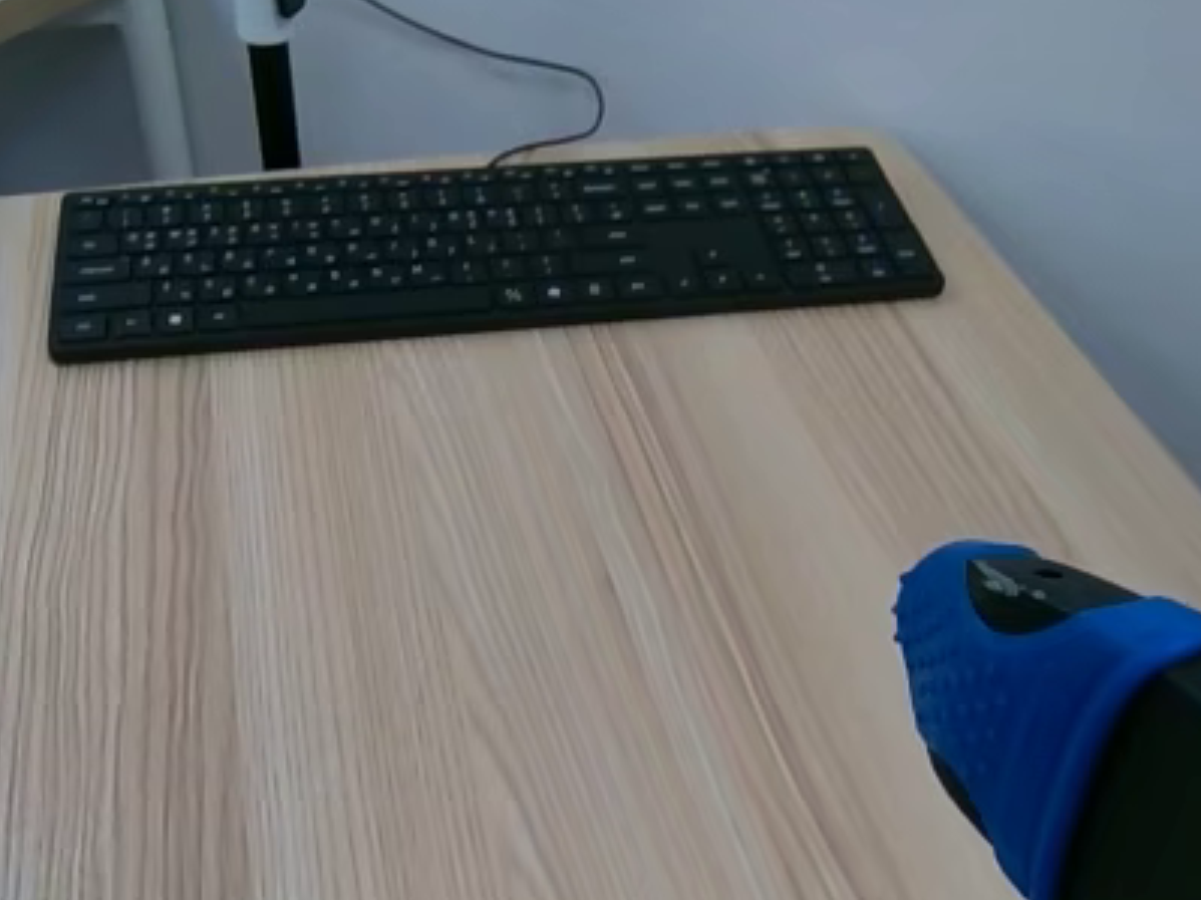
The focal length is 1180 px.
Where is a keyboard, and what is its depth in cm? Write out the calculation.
Position in the image: (446, 251)
Edges: (56, 278), (908, 215)
Span in pixels = √((908 - 56)² + (278 - 215)²) = 854 px
Physical span ≈ 41.4 cm
Distance = focal length · physical span / span in pixels = 1180 · 41.4 / 854 = 57.2 cm
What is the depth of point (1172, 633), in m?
0.085
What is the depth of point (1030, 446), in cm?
50.3
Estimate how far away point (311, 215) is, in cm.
57.1
